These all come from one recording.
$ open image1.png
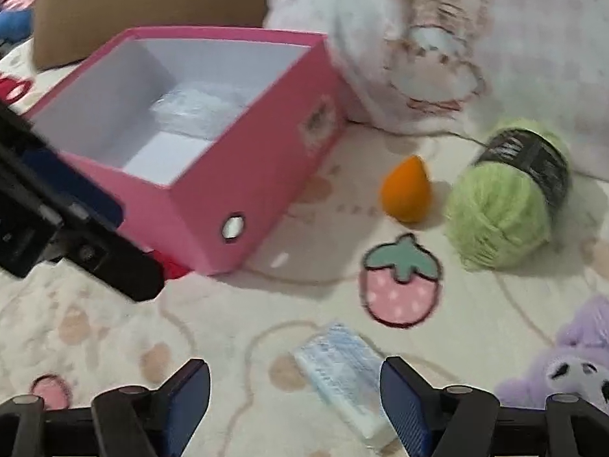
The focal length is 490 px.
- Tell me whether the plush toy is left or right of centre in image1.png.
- right
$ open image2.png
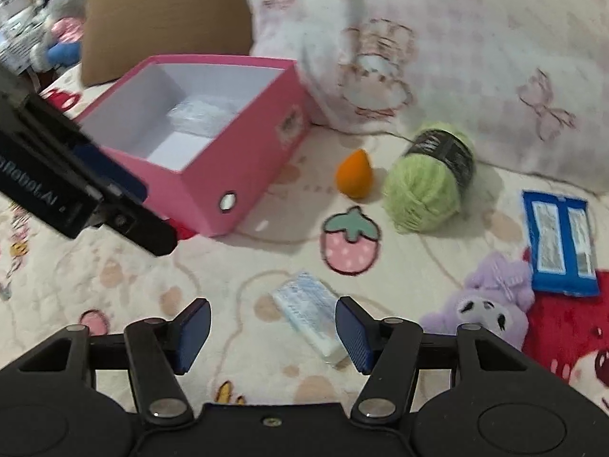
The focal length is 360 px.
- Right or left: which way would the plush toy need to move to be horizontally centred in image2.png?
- left
